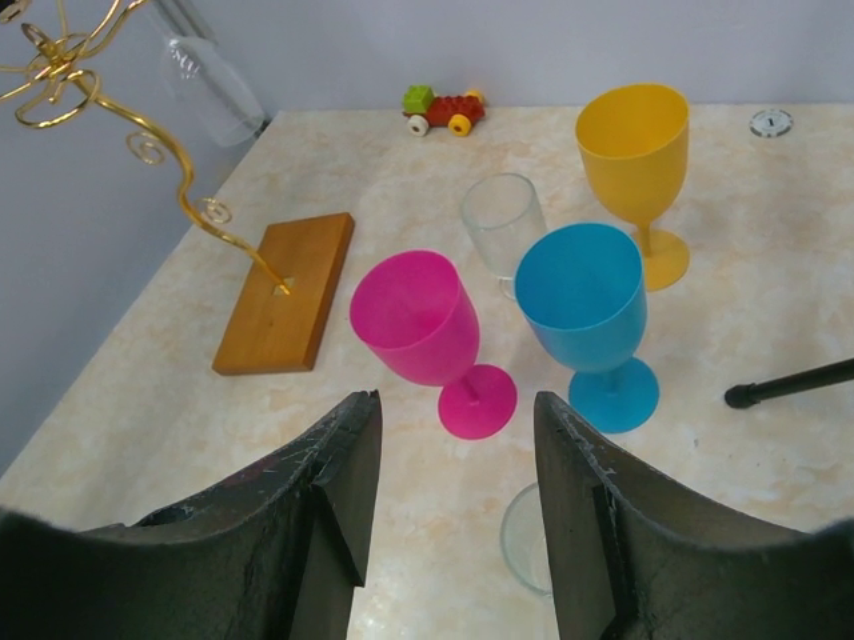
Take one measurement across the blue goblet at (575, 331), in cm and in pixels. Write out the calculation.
True size ≈ 6.9 cm
Opposite edges: (537, 336), (645, 322)
Size in pixels = √((645 − 537)² + (336 − 322)²) = 109 px
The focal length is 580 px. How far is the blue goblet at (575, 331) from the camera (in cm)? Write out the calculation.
Depth = focal length × true size ÷ size in pixels = 580 × 6.9 ÷ 109 = 36.7 cm
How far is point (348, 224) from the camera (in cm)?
70.4
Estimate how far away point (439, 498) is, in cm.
48.5
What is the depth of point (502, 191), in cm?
51.3
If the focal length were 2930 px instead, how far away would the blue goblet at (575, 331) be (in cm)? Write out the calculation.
Depth = focal length × true size ÷ size in pixels = 2930 × 6.9 ÷ 109 = 185.5 cm
